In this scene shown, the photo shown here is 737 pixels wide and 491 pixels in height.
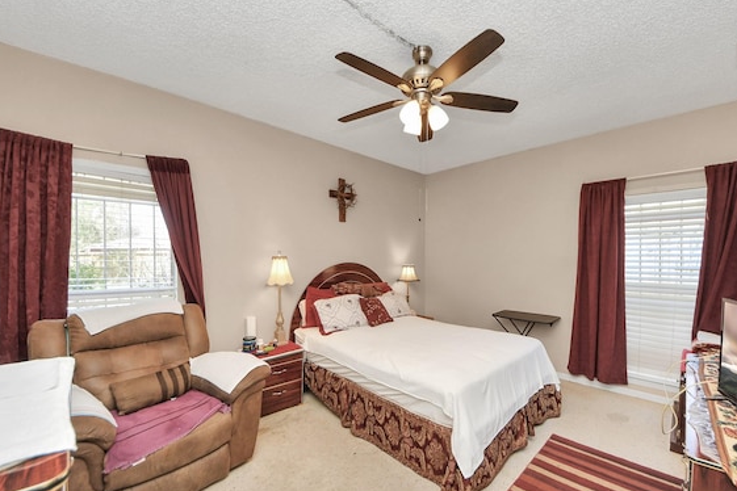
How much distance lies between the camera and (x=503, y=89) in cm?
252

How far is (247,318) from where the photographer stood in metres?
3.12

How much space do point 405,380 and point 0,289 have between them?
2.60 metres

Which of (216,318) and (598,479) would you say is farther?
(216,318)

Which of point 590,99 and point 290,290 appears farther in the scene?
point 290,290

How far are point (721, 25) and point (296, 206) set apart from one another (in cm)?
346

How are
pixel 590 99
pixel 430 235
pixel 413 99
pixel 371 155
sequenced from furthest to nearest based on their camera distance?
pixel 430 235
pixel 371 155
pixel 590 99
pixel 413 99

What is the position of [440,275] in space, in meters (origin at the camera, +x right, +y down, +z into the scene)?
(1.11, 0.44, 4.98)

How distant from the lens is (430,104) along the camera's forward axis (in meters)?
1.87

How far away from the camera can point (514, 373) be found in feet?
7.98

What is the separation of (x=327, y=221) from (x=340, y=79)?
1.81 metres

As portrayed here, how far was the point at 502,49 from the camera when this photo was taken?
2.04 metres

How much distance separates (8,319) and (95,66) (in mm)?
1789

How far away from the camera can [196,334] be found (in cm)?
260

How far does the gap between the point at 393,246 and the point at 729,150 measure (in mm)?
3506

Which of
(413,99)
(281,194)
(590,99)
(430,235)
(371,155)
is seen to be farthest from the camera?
(430,235)

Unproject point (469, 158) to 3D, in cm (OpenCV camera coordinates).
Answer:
(136, -117, 435)

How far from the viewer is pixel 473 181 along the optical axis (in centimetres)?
456

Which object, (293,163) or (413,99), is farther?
(293,163)

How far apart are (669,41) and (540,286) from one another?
2.64m

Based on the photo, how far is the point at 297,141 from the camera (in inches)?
144

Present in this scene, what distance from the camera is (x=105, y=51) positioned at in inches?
87.4

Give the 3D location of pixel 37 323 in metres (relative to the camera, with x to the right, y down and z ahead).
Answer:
(-1.99, 0.47, 2.05)
